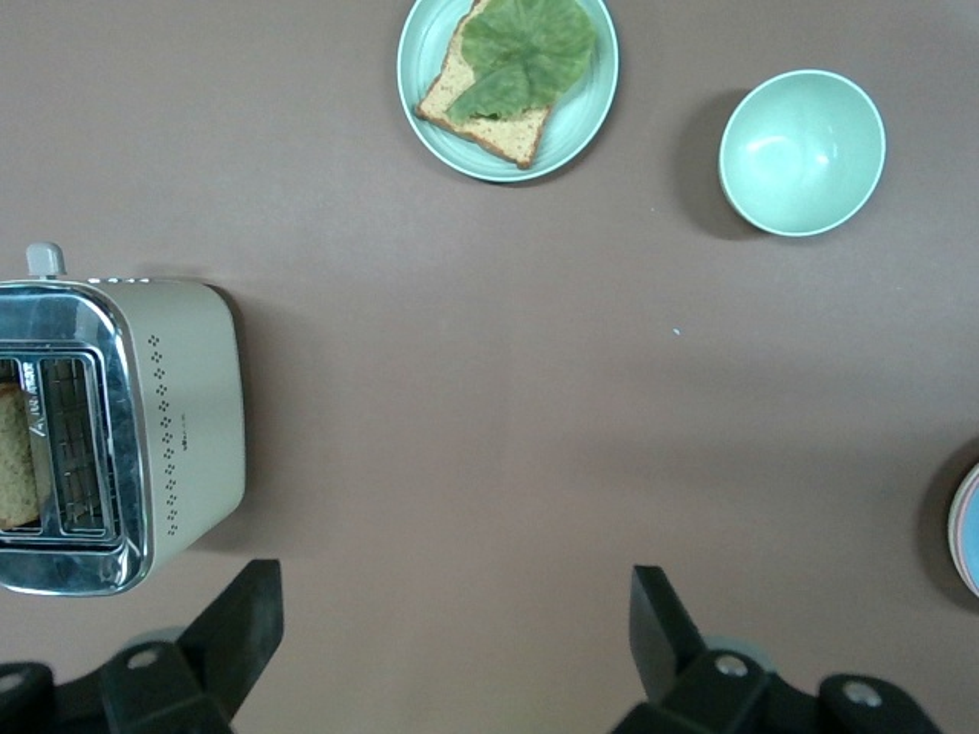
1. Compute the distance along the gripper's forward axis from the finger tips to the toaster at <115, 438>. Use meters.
0.289 m
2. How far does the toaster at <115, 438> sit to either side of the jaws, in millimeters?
left 282 mm
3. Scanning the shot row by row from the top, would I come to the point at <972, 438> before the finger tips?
yes
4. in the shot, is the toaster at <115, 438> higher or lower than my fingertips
higher
